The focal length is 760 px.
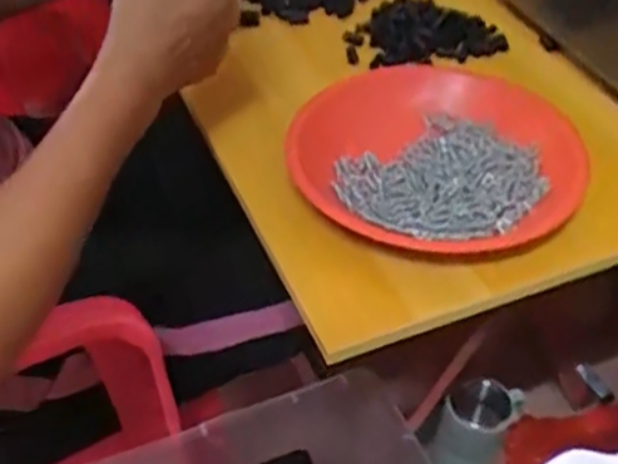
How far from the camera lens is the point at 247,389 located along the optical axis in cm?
65.6

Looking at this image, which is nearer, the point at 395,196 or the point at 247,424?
the point at 395,196

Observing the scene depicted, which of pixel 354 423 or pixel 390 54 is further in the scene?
pixel 354 423

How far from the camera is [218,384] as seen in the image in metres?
0.634

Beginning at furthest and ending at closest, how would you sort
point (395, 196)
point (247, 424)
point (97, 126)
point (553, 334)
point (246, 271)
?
point (553, 334), point (246, 271), point (247, 424), point (395, 196), point (97, 126)

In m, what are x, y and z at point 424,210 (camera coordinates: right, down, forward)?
(0.074, -0.014, 0.491)

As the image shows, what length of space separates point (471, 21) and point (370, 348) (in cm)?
35.5

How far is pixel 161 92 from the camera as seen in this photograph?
19.17 inches

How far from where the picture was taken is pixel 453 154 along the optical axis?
52.8 cm

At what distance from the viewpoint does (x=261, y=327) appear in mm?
602

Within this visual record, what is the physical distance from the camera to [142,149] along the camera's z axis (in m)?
0.497

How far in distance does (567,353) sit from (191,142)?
633 millimetres

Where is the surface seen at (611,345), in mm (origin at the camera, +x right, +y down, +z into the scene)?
(390, 147, 993)

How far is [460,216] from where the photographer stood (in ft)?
1.597

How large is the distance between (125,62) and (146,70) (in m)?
0.025

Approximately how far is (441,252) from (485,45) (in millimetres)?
279

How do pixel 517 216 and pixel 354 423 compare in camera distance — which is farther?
pixel 354 423

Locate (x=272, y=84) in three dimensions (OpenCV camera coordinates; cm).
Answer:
(-3.3, -13.2, 67.5)

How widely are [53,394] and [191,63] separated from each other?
271 mm

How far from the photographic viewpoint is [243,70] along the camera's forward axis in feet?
2.171

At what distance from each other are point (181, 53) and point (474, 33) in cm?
29.4

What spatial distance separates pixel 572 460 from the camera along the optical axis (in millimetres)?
382

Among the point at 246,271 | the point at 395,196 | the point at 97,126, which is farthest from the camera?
the point at 246,271
